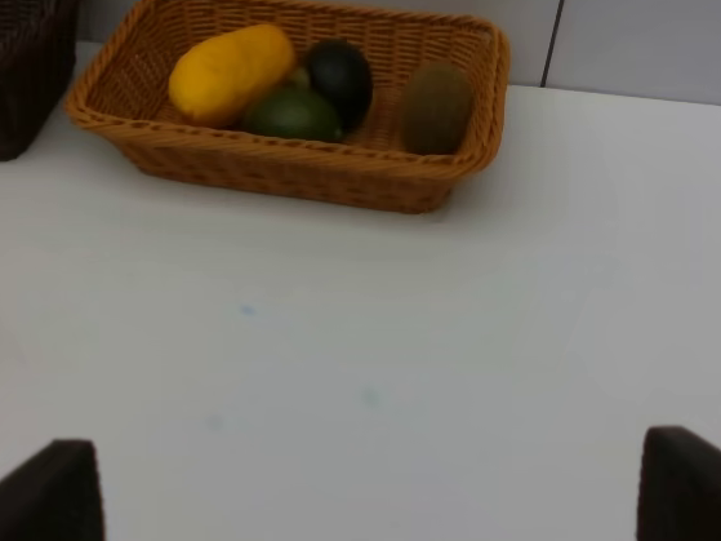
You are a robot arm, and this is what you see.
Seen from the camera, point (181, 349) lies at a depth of 467 mm.
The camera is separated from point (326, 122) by 540 mm.
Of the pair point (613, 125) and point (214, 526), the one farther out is point (613, 125).
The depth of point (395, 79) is 660 mm.
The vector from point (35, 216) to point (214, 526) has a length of 275 mm.
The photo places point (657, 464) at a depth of 119 mm.
